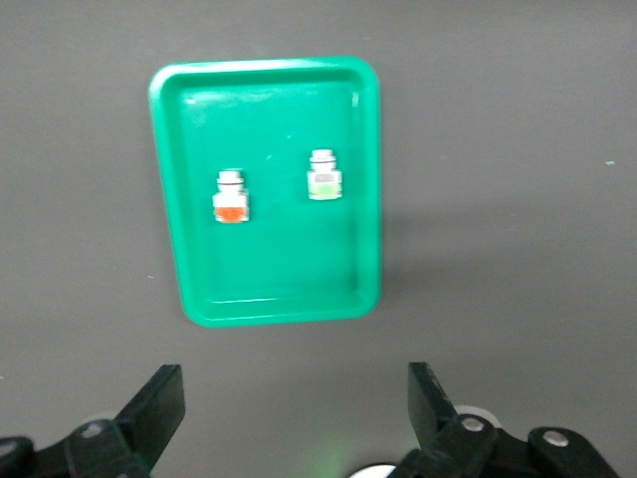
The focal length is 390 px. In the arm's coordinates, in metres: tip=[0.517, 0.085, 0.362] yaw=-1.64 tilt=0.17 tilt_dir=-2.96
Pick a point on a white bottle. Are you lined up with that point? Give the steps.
White bottle: at (325, 181)
Going straight down, the gripper lands at: (301, 220)
Gap right in the image ~ 0.031 m
Gap up in the image ~ 0.054 m
Image right, in the arm's axes = (cos(yaw), sin(yaw)) = (cos(-1.64), sin(-1.64)) = (-0.069, -0.998)
Image up, in the arm's axes = (-sin(yaw), cos(yaw)) = (0.998, -0.069)
Move = gap right * image right + gap up * image up = 0.031 * (-0.069, -0.998) + 0.054 * (0.998, -0.069) = (0.052, -0.035) m
Target = tip + move = (0.517, 0.085) + (0.052, -0.035) = (0.569, 0.050) m
Length of the move = sqrt(0.052**2 + (-0.035)**2) = 0.063 m
Lined up (within 0.02 m)? 0.063 >= 0.02, so no
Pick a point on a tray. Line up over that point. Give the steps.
Tray: at (270, 304)
Going straight down, the gripper lands at: (301, 220)
Gap right in the image ~ -0.048 m
Gap up in the image ~ -0.117 m
Image right, in the arm's axes = (cos(yaw), sin(yaw)) = (cos(-1.64), sin(-1.64)) = (-0.069, -0.998)
Image up, in the arm's axes = (-sin(yaw), cos(yaw)) = (0.998, -0.069)
Move = gap right * image right + gap up * image up = -0.048 * (-0.069, -0.998) + (-0.117) * (0.998, -0.069) = (-0.113, 0.056) m
Target = tip + move = (0.517, 0.085) + (-0.113, 0.056) = (0.404, 0.141) m
Length of the move = sqrt((-0.113)**2 + 0.056**2) = 0.126 m
Already lined up (within 0.02 m)? 0.126 >= 0.02, so no
